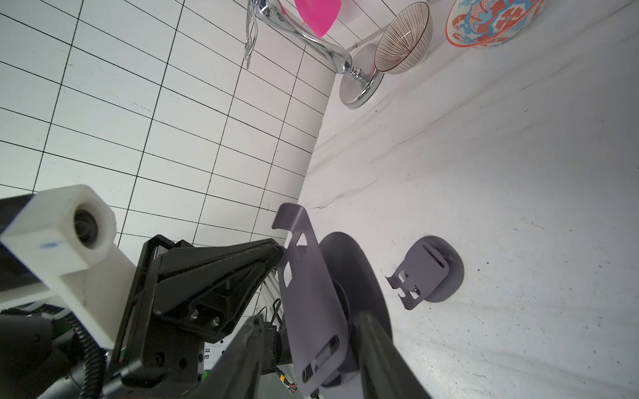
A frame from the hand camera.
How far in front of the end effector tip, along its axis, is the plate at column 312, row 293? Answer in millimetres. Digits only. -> 26
